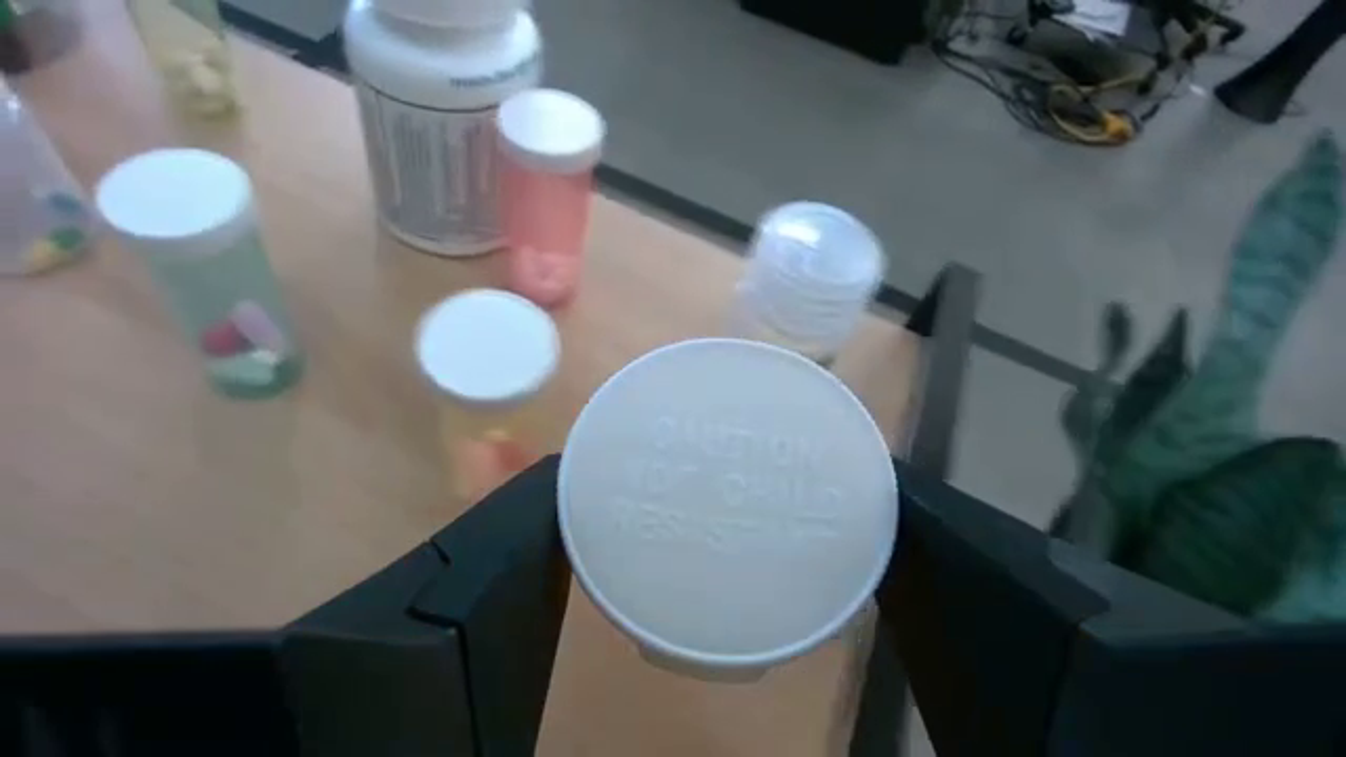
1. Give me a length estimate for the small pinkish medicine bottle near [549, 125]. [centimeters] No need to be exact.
6 centimeters
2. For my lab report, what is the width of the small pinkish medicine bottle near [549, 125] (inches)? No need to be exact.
1 inch
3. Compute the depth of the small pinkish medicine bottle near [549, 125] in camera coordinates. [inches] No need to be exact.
7 inches
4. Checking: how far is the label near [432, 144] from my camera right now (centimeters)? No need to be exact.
18 centimeters
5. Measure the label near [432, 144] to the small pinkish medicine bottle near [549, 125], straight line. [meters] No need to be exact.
0.03 meters
